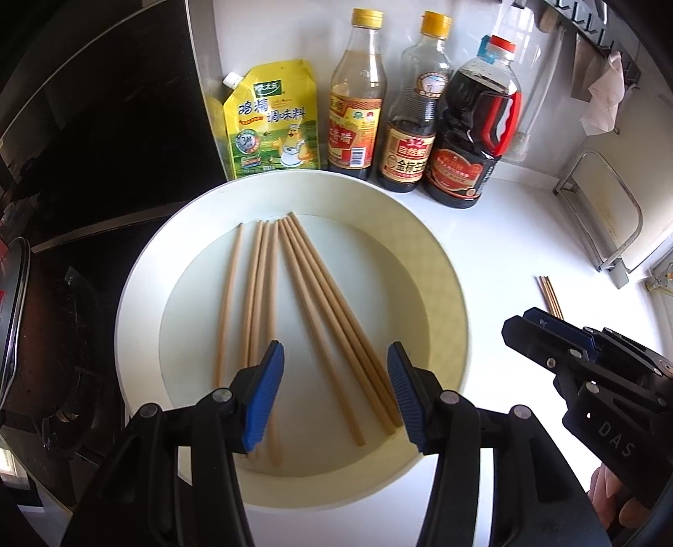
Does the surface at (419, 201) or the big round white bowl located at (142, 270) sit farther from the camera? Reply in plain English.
My answer is the surface at (419, 201).
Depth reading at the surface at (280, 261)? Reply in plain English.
Somewhere near 254 mm.
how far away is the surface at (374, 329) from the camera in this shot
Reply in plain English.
Maybe 226 mm.
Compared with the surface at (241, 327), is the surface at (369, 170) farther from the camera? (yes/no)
Yes
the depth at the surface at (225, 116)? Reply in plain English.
Roughly 266 mm.
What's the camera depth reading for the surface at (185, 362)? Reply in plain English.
I'd say 200 mm.
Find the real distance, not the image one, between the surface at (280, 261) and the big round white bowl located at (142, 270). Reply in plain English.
Estimated: 139 mm.
